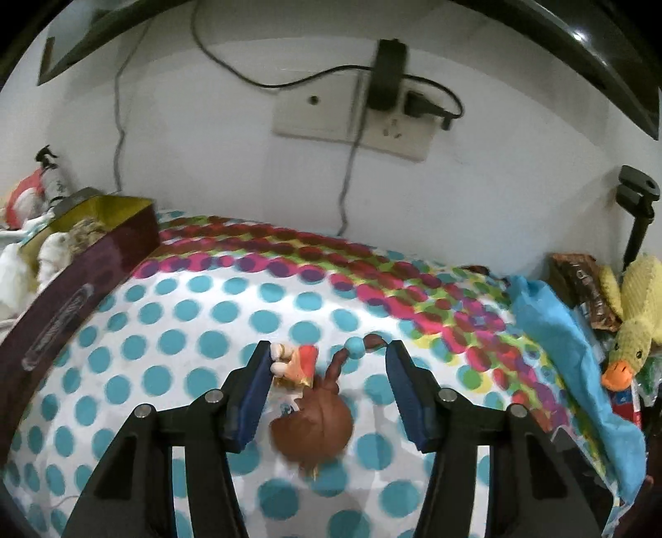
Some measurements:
The spot at x=433, y=203 lies at roughly two hundred sixty-eight millimetres from the camera.
Of the spot at x=512, y=217 and the brown-haired figurine @ x=315, y=426, nearest the camera position is the brown-haired figurine @ x=315, y=426.
Checking the spot at x=424, y=365 against the spot at x=422, y=229, the farther from the camera turns out to be the spot at x=422, y=229.
